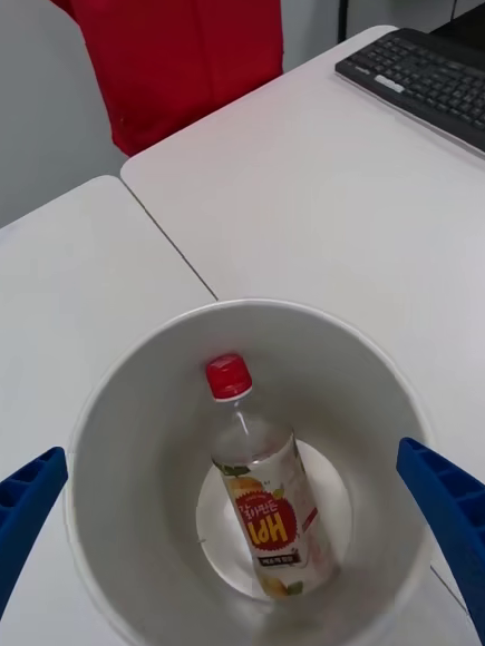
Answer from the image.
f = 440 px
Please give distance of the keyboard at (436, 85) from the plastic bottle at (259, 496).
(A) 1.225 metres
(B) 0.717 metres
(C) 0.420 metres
B
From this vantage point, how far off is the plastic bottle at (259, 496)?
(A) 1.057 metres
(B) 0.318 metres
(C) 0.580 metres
B
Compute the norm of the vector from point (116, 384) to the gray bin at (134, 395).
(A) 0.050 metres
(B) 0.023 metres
B
